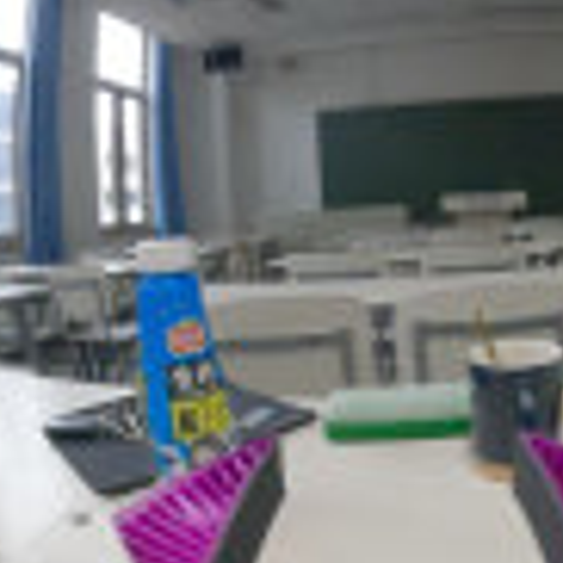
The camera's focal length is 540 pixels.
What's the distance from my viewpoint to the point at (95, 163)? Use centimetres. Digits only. 497.0
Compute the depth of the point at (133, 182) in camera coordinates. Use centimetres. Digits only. 583.9
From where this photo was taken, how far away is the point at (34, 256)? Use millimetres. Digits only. 4114
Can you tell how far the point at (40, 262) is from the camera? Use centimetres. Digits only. 418.6
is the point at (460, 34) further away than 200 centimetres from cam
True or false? true
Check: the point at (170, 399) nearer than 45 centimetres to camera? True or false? true
